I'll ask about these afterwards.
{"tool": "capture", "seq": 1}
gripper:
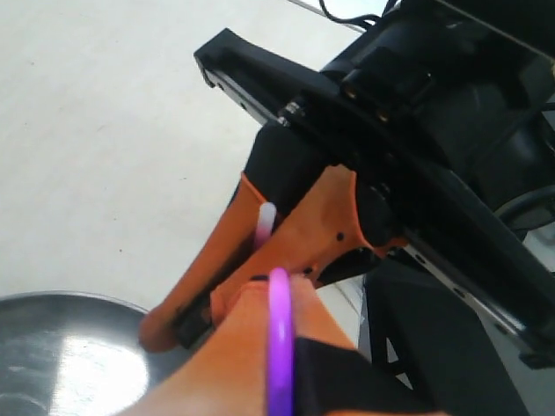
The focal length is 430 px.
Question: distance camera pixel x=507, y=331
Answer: 132 mm.

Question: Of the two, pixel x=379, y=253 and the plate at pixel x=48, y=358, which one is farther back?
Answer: The plate at pixel x=48, y=358 is the farther one.

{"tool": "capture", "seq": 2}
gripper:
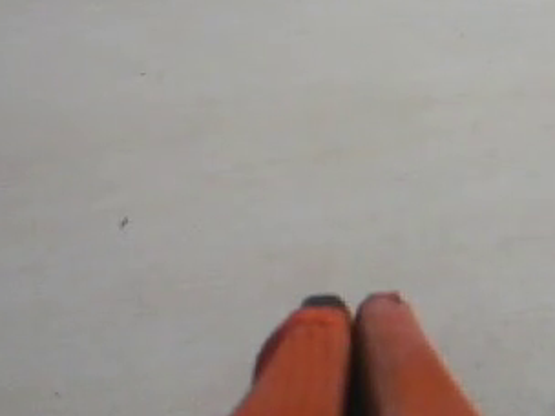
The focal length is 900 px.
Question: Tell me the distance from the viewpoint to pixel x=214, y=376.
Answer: The depth is 408 mm.

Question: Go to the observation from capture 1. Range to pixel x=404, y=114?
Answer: Depth: 133 mm.

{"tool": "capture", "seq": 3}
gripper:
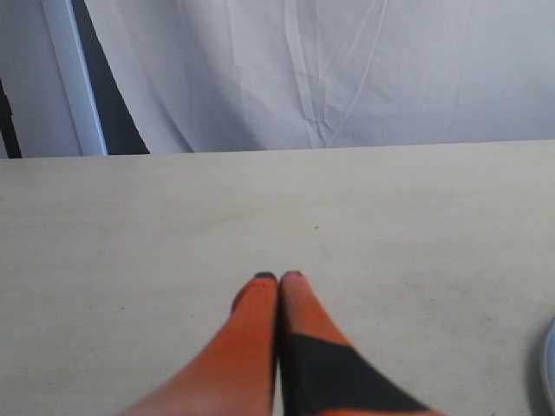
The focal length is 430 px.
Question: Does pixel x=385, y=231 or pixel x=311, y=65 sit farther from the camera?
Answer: Pixel x=311, y=65, it's more distant.

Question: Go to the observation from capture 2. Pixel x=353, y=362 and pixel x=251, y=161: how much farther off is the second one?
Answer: Something like 392 mm.

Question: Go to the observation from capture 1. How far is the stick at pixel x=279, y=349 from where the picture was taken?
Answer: I'd say 80 mm.

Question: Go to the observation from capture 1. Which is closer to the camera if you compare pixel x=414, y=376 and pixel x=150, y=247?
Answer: Pretty sure it's pixel x=150, y=247.

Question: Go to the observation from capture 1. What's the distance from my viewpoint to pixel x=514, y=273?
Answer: I'd say 127 mm.

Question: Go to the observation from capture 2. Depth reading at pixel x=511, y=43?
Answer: Close to 576 mm.

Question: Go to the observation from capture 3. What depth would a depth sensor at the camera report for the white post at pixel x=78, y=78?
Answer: 734 mm.

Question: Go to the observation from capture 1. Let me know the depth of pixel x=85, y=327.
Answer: I'd estimate 302 mm.

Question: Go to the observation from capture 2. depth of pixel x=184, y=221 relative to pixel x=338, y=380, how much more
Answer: Pixel x=184, y=221 is farther by 367 mm.

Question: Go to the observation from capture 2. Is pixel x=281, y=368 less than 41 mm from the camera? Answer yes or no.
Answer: No

